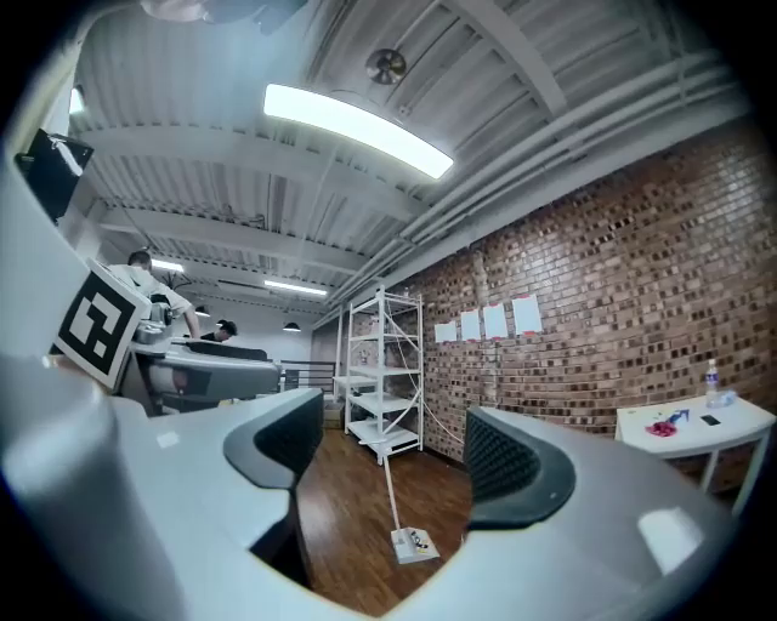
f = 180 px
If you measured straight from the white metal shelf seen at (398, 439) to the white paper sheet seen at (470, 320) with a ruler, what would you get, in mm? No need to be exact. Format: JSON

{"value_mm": 1596}

